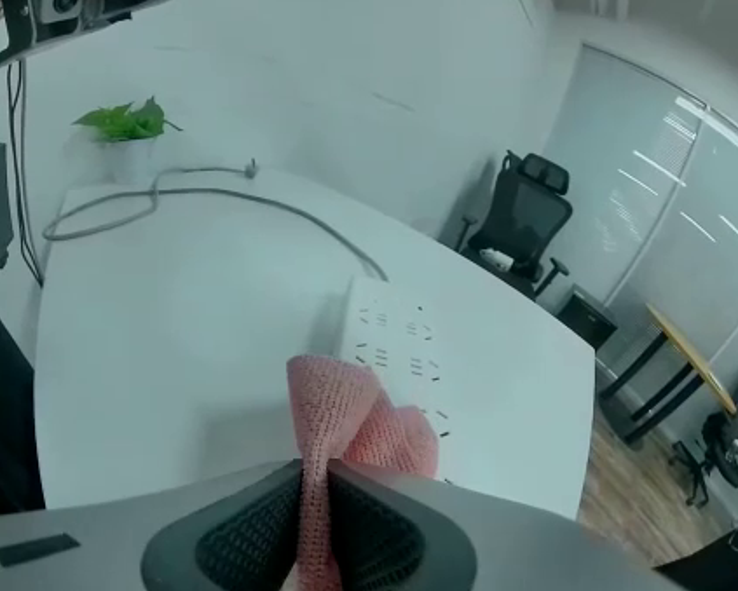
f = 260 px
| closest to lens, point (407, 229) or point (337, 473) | point (337, 473) |
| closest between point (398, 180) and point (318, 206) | point (318, 206) |
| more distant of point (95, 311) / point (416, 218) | point (416, 218) |
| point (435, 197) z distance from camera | 163 cm |
